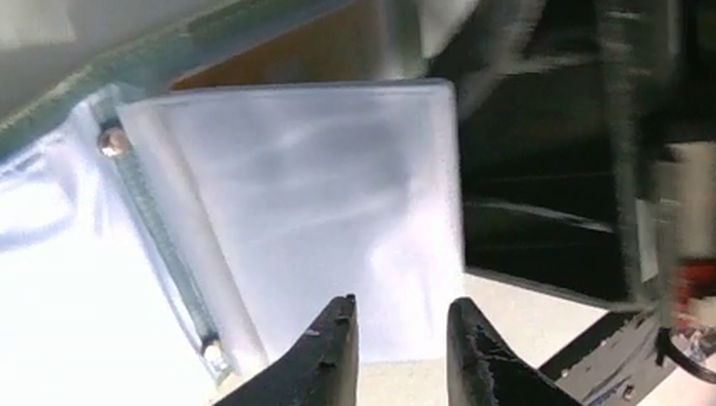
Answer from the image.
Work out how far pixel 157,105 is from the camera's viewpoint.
Close to 14.0 cm.
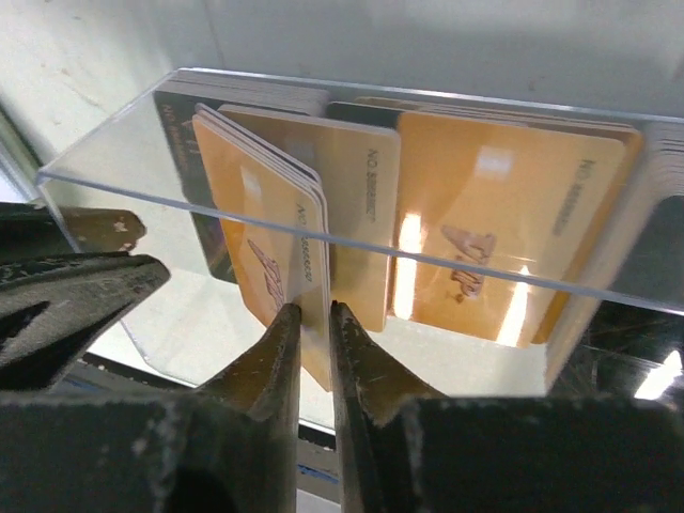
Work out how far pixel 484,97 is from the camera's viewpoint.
Close to 12.3 cm.
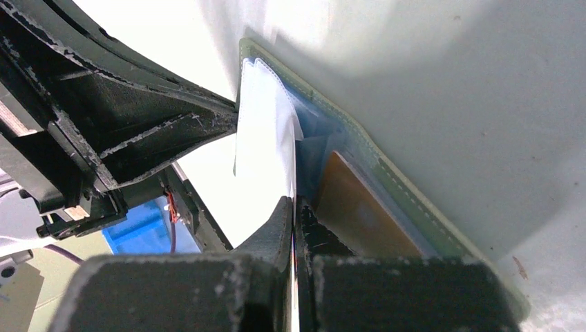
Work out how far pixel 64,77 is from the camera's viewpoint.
Close to 11.9 cm.
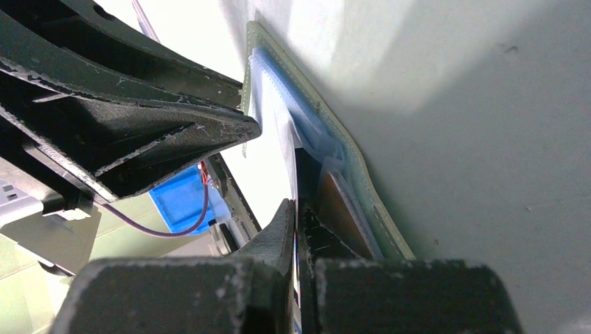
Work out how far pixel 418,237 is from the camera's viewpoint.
Close to 9.4 cm.
